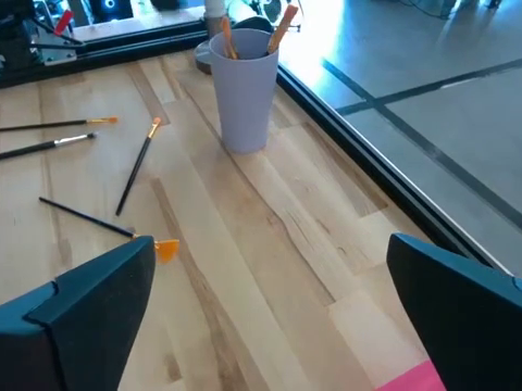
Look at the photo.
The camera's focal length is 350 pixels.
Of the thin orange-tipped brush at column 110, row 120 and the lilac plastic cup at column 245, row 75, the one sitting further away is the thin orange-tipped brush.
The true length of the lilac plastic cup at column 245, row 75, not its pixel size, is 14.4 cm.
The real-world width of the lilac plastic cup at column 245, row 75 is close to 6.8 cm.
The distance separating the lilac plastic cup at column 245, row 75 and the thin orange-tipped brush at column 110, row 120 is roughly 23.4 cm.
